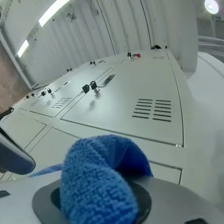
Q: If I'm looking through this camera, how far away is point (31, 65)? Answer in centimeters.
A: ~307.1 cm
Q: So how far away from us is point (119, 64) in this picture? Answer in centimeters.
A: ~51.3 cm
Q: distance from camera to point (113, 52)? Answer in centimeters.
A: ~198.3 cm
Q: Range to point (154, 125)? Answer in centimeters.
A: ~14.8 cm
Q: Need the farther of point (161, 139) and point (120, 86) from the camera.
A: point (120, 86)
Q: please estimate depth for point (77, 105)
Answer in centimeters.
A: ~25.9 cm
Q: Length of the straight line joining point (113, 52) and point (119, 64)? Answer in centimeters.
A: ~182.3 cm
